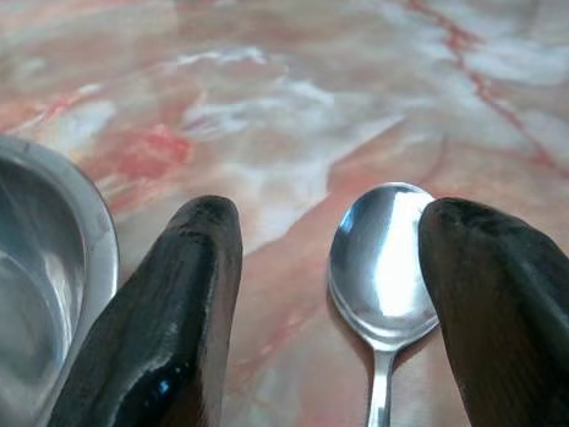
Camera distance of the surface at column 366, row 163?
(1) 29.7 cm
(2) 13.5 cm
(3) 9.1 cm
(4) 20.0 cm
(4) 20.0 cm
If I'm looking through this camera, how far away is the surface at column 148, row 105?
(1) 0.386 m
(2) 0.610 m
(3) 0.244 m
(3) 0.244 m
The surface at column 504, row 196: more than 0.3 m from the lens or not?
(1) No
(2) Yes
(1) No
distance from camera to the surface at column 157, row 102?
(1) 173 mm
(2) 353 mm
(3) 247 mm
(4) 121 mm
(3) 247 mm
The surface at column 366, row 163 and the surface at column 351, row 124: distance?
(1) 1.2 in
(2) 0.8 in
(1) 1.2 in
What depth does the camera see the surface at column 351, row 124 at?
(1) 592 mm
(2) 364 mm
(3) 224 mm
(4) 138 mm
(3) 224 mm
